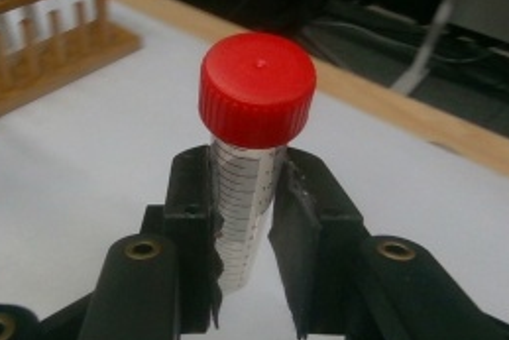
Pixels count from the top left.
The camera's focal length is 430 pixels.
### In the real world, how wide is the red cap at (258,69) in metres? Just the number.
0.017

